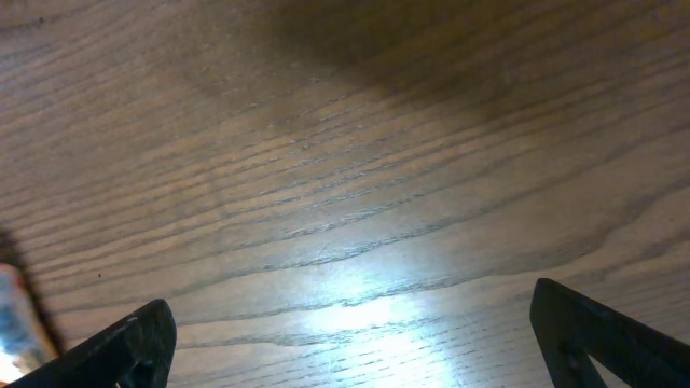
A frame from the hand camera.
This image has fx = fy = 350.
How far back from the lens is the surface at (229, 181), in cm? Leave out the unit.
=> 17.5
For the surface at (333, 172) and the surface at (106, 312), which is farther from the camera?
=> surface at (106, 312)
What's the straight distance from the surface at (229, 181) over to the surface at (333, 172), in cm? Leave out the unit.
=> 5.3
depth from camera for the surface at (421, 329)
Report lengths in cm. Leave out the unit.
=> 18.1
